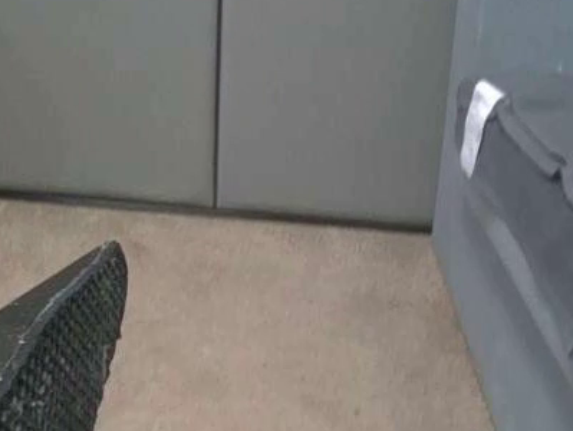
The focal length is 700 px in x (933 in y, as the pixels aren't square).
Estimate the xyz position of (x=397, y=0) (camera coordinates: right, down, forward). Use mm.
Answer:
(194, -280, 1208)

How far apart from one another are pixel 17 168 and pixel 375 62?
659mm

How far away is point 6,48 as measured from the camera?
1.246 meters

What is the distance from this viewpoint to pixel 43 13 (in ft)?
4.032

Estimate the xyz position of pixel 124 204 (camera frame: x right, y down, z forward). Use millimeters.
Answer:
(-296, -14, 1324)

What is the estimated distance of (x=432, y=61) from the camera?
123.8 cm

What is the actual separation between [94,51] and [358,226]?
0.526 meters

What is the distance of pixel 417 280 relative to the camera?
3.866ft

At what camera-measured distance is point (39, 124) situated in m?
1.285

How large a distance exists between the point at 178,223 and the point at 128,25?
0.271m

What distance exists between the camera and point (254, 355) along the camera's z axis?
982mm

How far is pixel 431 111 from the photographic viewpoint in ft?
4.148

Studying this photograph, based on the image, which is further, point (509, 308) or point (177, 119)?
point (177, 119)

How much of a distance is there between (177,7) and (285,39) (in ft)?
0.612

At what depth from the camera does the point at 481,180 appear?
0.844 m

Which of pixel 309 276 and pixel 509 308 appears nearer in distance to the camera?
pixel 509 308

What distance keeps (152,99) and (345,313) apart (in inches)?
18.18

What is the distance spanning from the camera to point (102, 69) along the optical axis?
125.4 centimetres

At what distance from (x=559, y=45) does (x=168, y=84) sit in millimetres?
661

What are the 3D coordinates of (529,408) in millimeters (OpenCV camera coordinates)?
(277, 165, 764)
